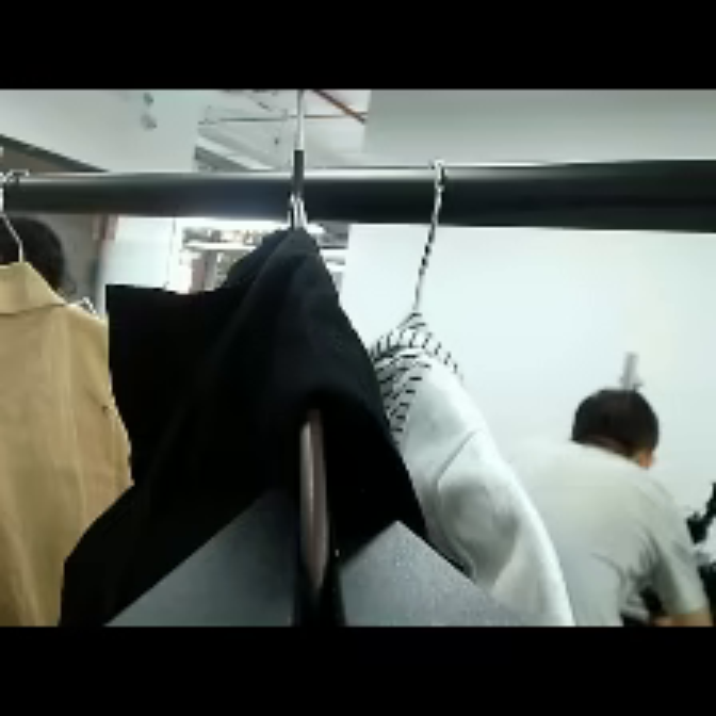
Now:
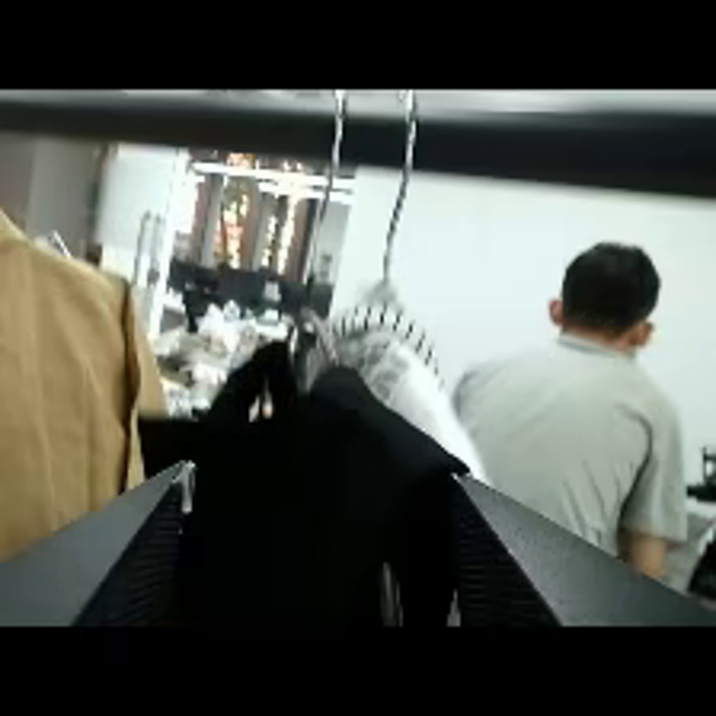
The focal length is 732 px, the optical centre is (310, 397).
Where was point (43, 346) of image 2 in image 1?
[76, 395]
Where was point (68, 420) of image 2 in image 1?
[99, 463]
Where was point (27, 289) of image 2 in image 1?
[62, 344]
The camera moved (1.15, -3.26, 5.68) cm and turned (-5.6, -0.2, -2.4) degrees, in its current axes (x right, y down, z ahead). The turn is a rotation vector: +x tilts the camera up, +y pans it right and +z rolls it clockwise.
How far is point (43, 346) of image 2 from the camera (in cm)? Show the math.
In image 1: (76, 395)
Lens distortion: small
Without the rotation = (76, 395) rotated by (5.6, 0.2, 2.4) degrees = (79, 313)
Parallax in x = 79 − 43 = 36 px
Pixels from centre = 79 − 310 = -231 px
Depth = (focal length × move right − pixels from centre × move ahead) ÷ parallax = (732 × 1.15 − (-231) × 5.68) ÷ 36 = (841.8 − (-1312.08)) ÷ 36 = 2153.88 ÷ 36 = 59.8 cm
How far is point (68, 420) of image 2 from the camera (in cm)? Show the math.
In image 1: (99, 463)
Lens distortion: small
Without the rotation = (99, 463) rotated by (5.6, 0.2, 2.4) degrees = (101, 382)
Parallax in y = 382 − 420 = -38 px
Pixels from centre = 382 − 397 = -15 px
Depth = (focal length × move down − pixels from centre × move ahead) ÷ parallax = (732 × (-3.26) − (-15) × 5.68) ÷ (-38) = (-2386.32 − (-85.2)) ÷ (-38) = -2301.12 ÷ (-38) = 60.6 cm
